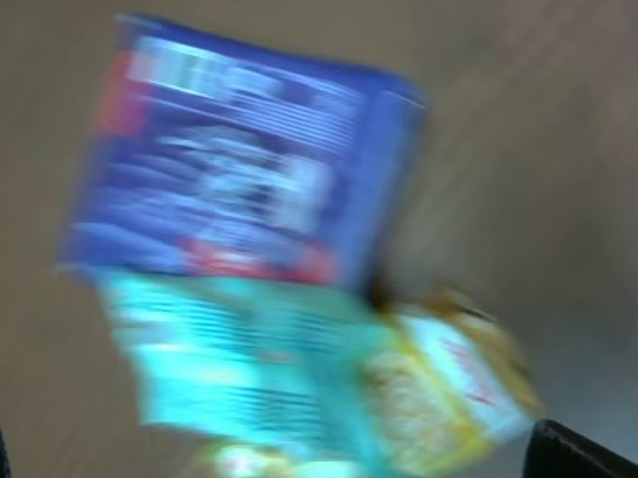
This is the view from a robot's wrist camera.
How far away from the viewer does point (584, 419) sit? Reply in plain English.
The picture puts point (584, 419) at a depth of 24.8 centimeters.
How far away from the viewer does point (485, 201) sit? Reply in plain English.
The picture puts point (485, 201) at a depth of 25.7 centimeters.
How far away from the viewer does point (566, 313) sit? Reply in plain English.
The picture puts point (566, 313) at a depth of 25.0 centimeters.
